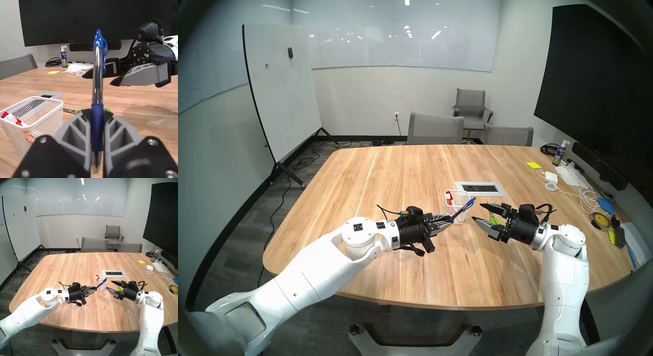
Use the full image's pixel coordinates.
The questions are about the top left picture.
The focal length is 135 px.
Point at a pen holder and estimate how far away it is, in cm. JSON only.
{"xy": [44, 101], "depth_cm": 28.4}
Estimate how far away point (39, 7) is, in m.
1.21
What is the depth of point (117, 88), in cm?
61.6
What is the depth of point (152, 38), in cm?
25.4
